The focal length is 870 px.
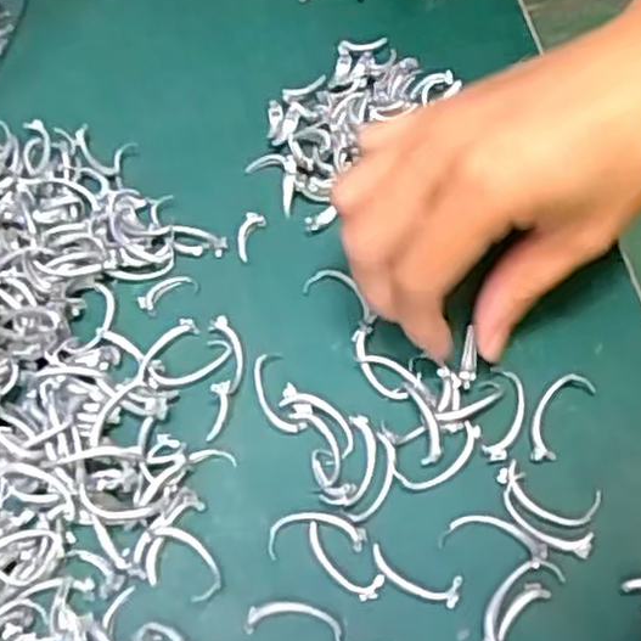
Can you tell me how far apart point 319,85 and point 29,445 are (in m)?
0.179

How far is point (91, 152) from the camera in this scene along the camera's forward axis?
0.368m

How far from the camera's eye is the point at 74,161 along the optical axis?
1.205ft

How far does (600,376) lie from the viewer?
28.6 cm

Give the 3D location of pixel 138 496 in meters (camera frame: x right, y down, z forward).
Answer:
(-0.058, 0.057, 0.294)

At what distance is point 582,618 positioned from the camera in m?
0.256

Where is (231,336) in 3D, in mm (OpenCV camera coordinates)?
(-31, 5, 319)

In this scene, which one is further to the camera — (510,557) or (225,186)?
(225,186)

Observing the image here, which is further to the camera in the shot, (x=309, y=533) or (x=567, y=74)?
(x=309, y=533)

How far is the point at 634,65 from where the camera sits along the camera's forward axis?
245 millimetres

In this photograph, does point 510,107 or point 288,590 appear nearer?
point 510,107

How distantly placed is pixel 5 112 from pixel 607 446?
0.281 m

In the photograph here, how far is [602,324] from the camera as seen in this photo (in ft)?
0.965

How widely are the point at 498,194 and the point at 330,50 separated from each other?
15.9cm

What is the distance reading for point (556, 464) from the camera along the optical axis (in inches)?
10.86

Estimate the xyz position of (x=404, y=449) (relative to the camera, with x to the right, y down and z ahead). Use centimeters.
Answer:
(2.8, 4.2, 28.7)

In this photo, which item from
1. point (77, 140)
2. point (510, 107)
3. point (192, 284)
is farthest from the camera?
point (77, 140)

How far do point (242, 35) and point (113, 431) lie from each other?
18.7 centimetres

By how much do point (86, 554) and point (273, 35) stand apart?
22.8cm

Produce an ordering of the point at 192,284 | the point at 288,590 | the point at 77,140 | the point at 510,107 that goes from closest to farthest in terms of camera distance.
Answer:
the point at 510,107 < the point at 288,590 < the point at 192,284 < the point at 77,140

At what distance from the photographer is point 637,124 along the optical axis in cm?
24.2

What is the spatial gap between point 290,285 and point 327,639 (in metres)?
0.123

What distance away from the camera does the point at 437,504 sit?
0.913 ft
